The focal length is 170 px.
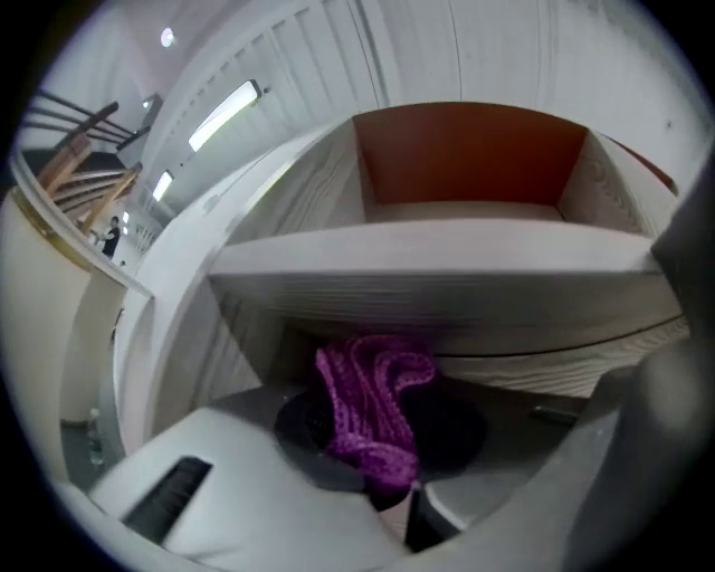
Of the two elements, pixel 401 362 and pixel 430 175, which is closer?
pixel 401 362

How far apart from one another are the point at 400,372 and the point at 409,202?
0.220 metres

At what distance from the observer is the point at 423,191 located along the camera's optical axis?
208mm

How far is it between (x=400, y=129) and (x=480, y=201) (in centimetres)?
14.4

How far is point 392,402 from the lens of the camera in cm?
6.6

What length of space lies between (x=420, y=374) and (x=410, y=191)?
0.726 feet

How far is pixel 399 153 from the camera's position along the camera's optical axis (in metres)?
0.172

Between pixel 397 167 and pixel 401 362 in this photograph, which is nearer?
pixel 401 362

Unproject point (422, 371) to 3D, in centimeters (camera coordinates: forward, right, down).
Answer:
(8.0, 3.0, 4.6)

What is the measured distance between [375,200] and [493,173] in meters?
0.165

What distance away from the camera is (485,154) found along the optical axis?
0.149 metres

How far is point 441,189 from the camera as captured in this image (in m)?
0.201

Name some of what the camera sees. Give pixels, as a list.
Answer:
- woodgrain shelf (447,268)

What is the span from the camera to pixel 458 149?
0.153 metres

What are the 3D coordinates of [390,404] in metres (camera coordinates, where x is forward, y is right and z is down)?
(0.066, 0.011, 0.056)

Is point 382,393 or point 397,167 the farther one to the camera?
point 397,167

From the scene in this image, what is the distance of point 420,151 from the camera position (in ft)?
0.543

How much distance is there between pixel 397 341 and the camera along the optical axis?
9.0cm
